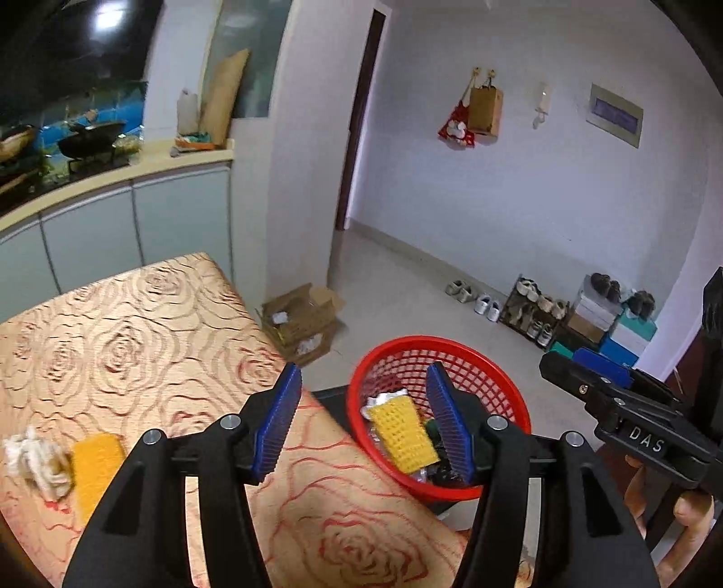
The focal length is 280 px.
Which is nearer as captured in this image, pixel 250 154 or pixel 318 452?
pixel 318 452

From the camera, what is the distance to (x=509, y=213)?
1.566m

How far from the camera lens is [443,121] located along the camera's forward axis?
1.583 meters

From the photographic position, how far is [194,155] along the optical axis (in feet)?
2.410

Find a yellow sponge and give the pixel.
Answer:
(95, 466)

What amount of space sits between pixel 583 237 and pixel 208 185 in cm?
196.3

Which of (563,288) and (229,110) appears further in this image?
(563,288)

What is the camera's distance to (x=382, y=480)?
0.182 meters

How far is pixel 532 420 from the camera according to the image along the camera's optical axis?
1.026m

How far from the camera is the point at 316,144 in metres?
0.805

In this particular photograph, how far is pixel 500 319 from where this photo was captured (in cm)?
163.3

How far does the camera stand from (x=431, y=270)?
6.761 ft

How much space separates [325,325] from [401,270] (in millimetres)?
1018

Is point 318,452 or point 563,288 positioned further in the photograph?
point 563,288

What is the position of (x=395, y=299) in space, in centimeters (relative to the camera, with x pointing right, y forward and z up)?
(20.3, 164.3, 0.7)

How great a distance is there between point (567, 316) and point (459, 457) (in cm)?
179.1

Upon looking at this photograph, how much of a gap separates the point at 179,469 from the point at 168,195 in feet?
3.247

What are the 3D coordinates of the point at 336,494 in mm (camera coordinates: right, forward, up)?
(-18, 167, -141)
